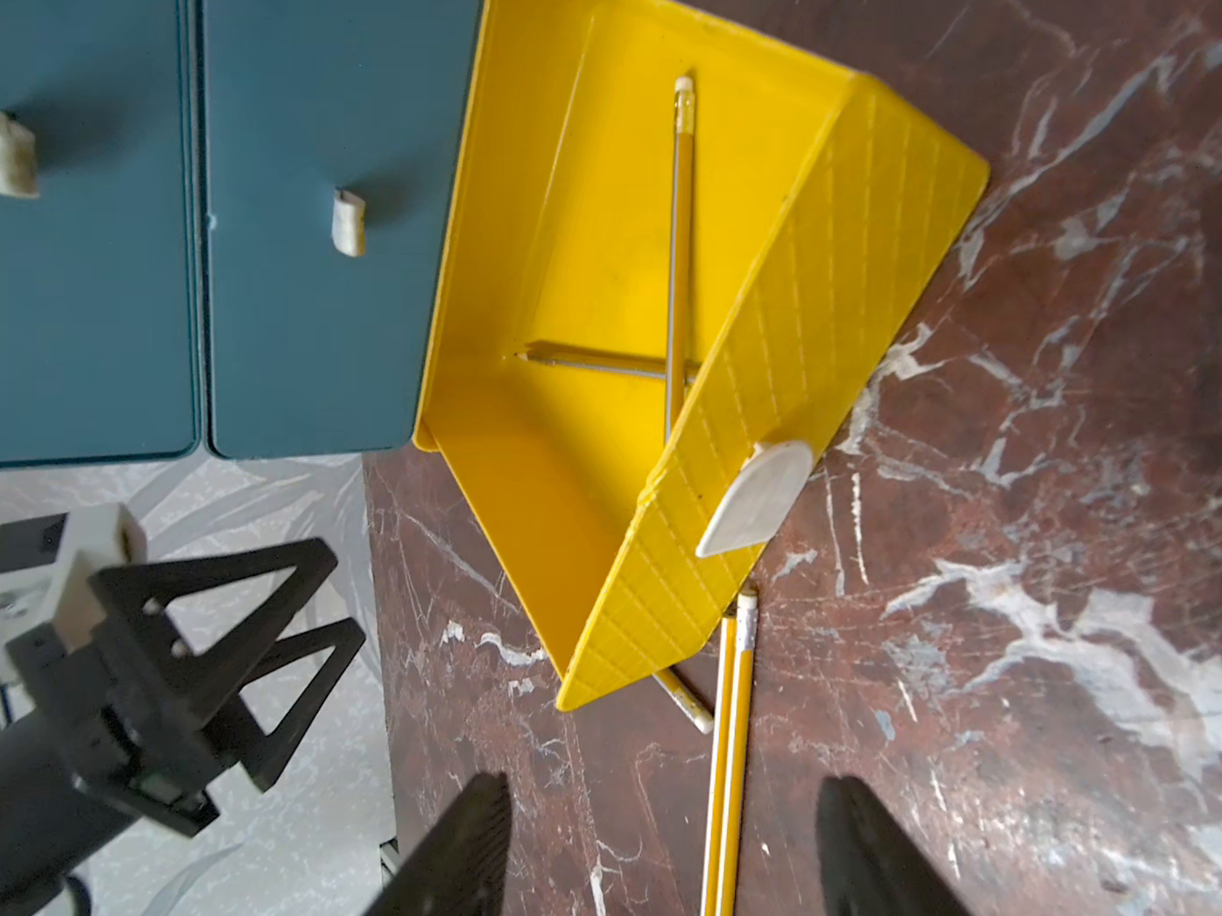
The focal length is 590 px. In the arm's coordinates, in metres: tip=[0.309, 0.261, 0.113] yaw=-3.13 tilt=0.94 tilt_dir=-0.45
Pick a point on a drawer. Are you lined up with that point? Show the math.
Drawer: pixel (339, 35)
Where the gripper would land if it went straight down: (966, 636)
Offset right in the image ≈ -0.130 m
Offset up in the image ≈ 0.158 m
Image right, in the arm's axes = (cos(yaw), sin(yaw)) = (cos(-3.13), sin(-3.13)) = (-1.000, -0.012)
Image up, in the arm's axes = (-sin(yaw), cos(yaw)) = (0.012, -1.000)
Move = offset right * image right + offset up * image up = -0.130 * (-1.000, -0.012) + 0.158 * (0.012, -1.000) = (0.132, -0.156) m
Goal = tip + move = (0.309, 0.261) + (0.132, -0.156) = (0.441, 0.105) m
Distance to move = sqrt(0.132^2 + (-0.156)^2) = 0.204 m
Lined up (within 0.02 m)? 0.204 >= 0.02, so no
